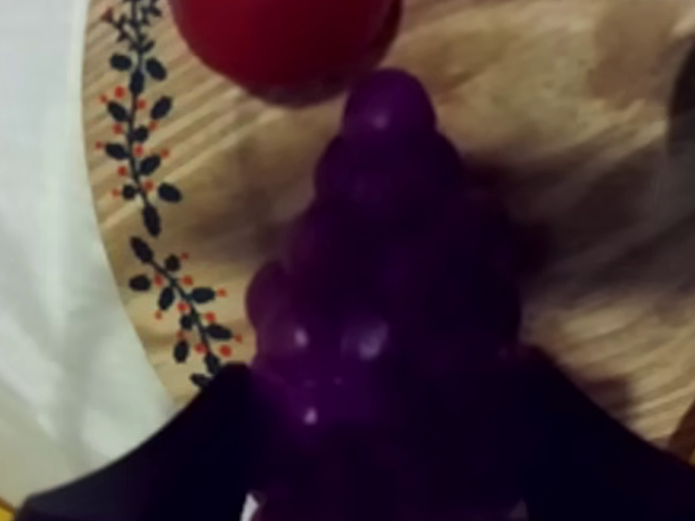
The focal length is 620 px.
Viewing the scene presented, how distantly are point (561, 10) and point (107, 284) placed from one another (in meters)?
0.161

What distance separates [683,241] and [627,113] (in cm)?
3.4

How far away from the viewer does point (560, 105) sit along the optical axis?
5.40 inches

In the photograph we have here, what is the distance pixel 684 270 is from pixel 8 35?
0.227 m

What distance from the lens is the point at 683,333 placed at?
0.140m

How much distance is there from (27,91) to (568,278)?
0.183 metres

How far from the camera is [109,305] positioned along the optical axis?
0.199 metres

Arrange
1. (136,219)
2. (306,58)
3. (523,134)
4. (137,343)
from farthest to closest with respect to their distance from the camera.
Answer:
1. (137,343)
2. (136,219)
3. (523,134)
4. (306,58)

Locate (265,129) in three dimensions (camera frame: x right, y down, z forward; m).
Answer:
(-0.022, -0.035, 0.161)

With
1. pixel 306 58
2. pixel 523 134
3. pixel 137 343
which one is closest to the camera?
pixel 306 58

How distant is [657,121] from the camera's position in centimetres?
13.0

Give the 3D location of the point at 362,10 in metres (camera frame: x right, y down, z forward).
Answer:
(0.003, -0.051, 0.120)

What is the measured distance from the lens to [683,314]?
13.9 centimetres

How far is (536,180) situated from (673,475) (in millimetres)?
85

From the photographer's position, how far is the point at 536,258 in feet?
0.486

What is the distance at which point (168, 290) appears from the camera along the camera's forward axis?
0.584ft

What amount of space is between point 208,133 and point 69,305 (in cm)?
9.0

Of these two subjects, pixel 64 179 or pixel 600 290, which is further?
pixel 64 179

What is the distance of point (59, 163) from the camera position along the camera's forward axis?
0.191 meters

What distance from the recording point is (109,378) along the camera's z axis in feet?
0.683

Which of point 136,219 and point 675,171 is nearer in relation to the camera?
point 675,171

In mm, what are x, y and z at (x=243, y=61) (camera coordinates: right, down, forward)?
(-22, -41, 121)

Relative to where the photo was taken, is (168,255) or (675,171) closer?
(675,171)
